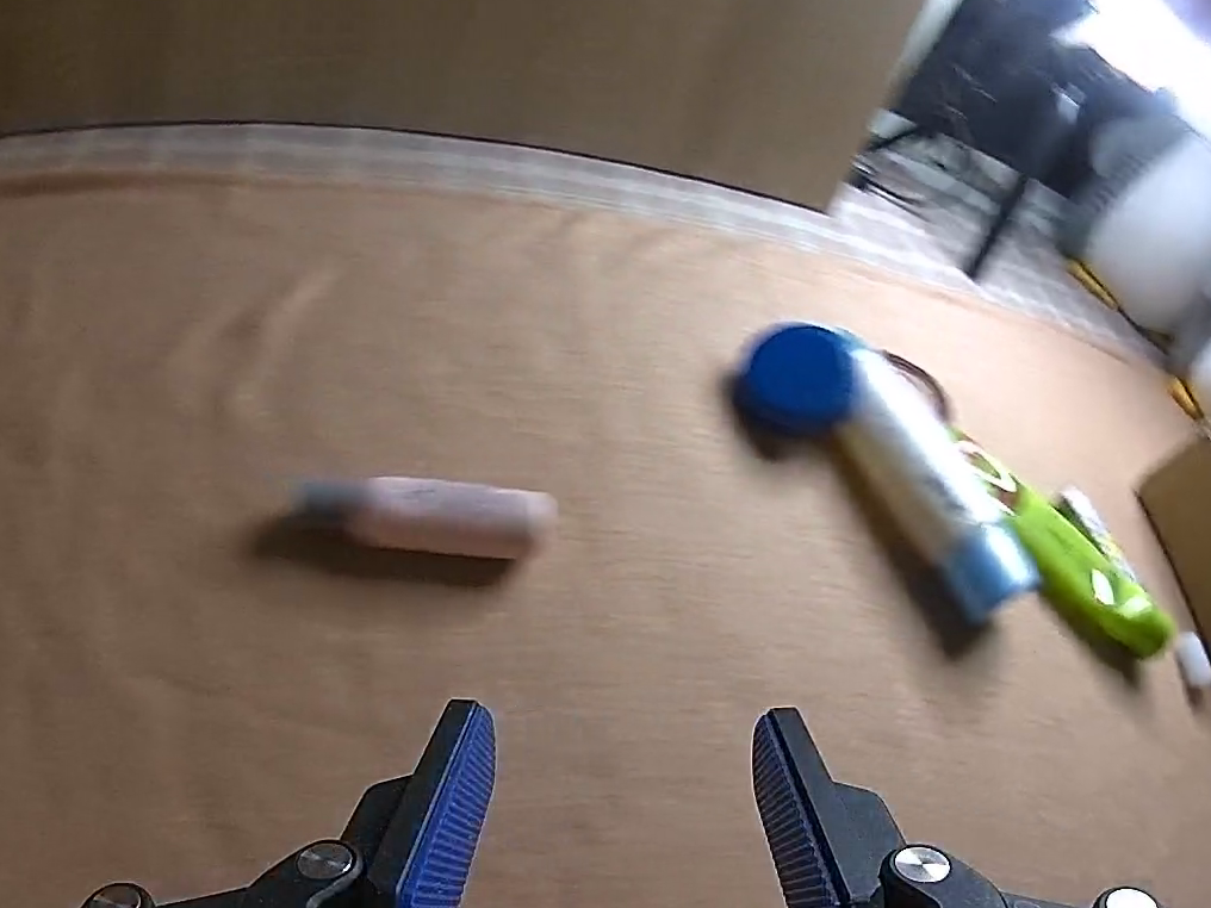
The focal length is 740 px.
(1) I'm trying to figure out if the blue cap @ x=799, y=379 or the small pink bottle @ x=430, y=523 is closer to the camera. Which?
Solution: The small pink bottle.
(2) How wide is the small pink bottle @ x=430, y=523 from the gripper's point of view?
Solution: 2.2 cm.
